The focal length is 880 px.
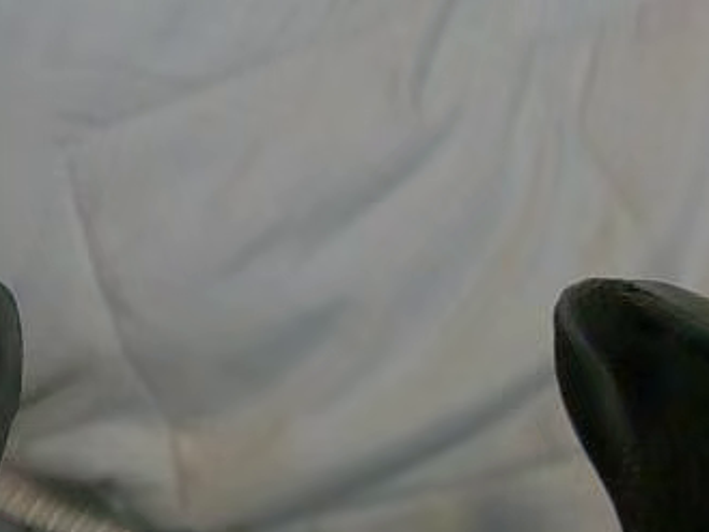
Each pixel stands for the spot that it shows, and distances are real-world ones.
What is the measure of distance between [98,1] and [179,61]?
0.085ft

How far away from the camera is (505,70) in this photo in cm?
20.4

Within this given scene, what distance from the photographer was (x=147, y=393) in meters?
0.193

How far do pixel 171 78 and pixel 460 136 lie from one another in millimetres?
66

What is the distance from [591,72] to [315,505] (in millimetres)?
115

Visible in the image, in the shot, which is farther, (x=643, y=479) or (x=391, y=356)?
(x=391, y=356)

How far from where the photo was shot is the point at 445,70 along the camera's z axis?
20.2 centimetres

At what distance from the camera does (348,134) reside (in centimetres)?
19.6

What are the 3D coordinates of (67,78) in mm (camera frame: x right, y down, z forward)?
(-66, -43, 195)

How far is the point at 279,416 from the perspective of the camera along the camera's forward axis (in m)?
0.192

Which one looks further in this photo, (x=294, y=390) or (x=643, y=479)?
(x=294, y=390)

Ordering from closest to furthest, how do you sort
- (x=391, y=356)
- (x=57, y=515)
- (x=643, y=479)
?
(x=643, y=479)
(x=391, y=356)
(x=57, y=515)

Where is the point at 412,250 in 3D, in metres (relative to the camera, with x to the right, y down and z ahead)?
(0.012, -0.003, 0.193)

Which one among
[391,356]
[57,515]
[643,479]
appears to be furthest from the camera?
[57,515]

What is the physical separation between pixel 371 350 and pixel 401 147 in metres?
0.045

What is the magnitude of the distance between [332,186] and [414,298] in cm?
3.0

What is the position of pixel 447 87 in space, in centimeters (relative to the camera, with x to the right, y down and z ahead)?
(2.0, -4.0, 20.1)

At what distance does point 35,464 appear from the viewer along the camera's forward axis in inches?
8.18

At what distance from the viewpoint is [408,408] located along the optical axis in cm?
19.1

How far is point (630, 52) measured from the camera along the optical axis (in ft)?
0.682

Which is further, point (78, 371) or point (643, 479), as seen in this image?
point (78, 371)

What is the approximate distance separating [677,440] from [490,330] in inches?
4.20

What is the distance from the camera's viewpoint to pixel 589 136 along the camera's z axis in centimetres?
20.1
